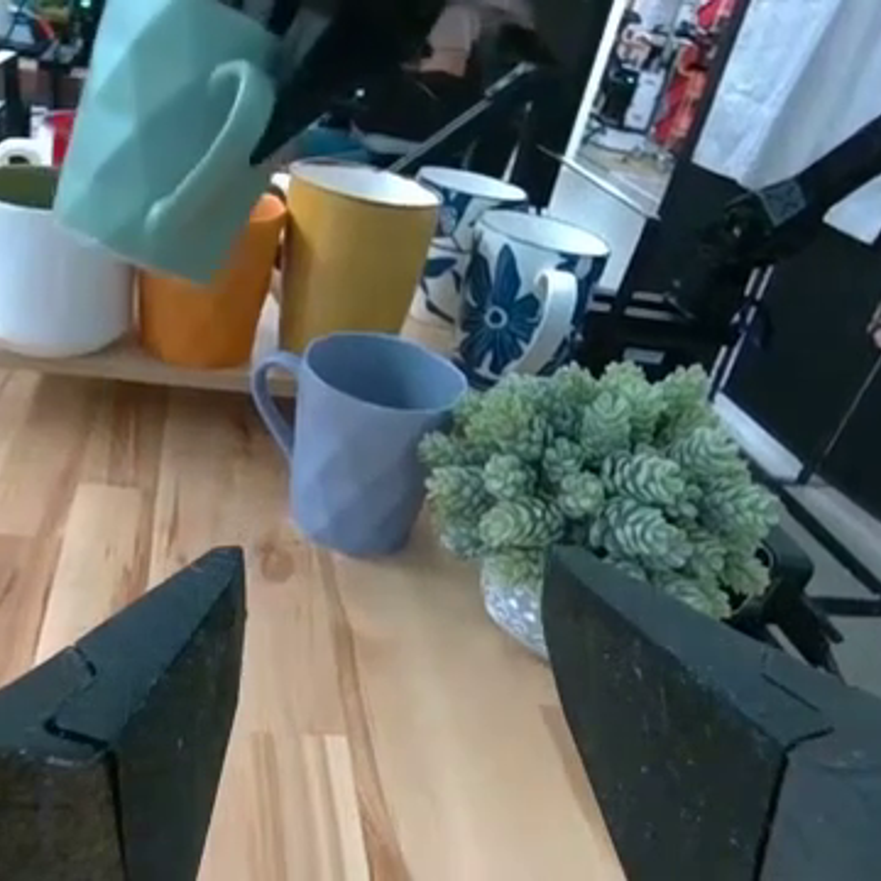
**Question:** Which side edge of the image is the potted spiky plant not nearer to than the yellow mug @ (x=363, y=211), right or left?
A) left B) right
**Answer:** A

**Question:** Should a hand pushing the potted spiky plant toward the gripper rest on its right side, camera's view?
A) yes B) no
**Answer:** A

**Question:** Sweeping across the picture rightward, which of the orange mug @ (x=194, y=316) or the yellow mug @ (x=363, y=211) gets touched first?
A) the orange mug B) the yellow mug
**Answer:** A

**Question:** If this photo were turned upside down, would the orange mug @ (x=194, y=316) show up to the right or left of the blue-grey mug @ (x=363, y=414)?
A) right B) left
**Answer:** A

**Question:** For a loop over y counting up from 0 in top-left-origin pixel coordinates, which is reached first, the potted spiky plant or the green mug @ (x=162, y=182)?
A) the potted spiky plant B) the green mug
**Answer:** B

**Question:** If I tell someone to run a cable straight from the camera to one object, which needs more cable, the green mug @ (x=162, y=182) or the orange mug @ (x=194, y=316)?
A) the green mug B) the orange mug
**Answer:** B

